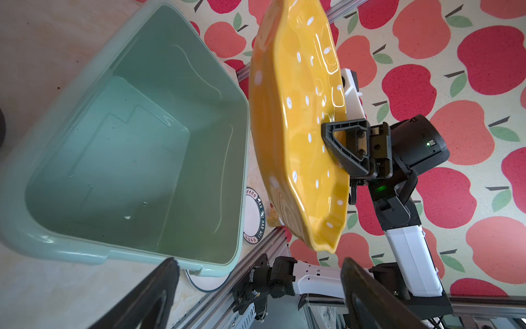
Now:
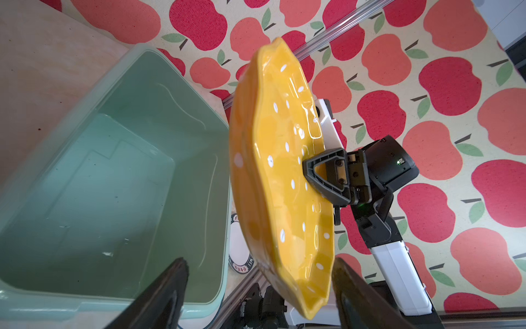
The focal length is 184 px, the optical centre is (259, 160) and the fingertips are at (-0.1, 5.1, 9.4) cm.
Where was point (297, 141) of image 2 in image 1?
[319, 103]
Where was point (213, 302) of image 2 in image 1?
[229, 264]
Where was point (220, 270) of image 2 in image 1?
[236, 235]
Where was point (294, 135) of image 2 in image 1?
[316, 96]
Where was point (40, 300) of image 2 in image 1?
[74, 244]
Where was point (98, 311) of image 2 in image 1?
[124, 260]
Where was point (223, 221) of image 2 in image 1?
[238, 192]
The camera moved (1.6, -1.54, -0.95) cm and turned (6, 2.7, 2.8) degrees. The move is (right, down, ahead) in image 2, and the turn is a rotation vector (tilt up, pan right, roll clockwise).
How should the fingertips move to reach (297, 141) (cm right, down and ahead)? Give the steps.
Same point in image 1: (319, 103)
Lens distortion: small, but non-square pixels can throw off triangulation
Depth by eye ≈ 19.0 cm
Right of the camera = (x − centre x) × depth / focal length = (297 − 259) × 19.0 / 184 = 3.9 cm
Down from the camera = (y − centre y) × depth / focal length = (141 − 160) × 19.0 / 184 = -2.0 cm
Offset = (right, down, depth) − fingertips = (3.9, -2.0, 19.0) − (-0.1, 5.1, 9.4) = (4.0, -7.1, 9.6) cm
Between the fingers? no
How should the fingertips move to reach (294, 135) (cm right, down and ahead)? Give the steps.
Same point in image 1: (316, 96)
Lens distortion: small, but non-square pixels can throw off triangulation
Depth by eye ≈ 18.3 cm
Right of the camera ≈ 3.5 cm
Down from the camera ≈ -2.3 cm
Offset = (right, down, depth) − fingertips = (3.5, -2.3, 18.3) − (-0.1, 5.1, 9.4) = (3.6, -7.4, 8.9) cm
Between the fingers? no
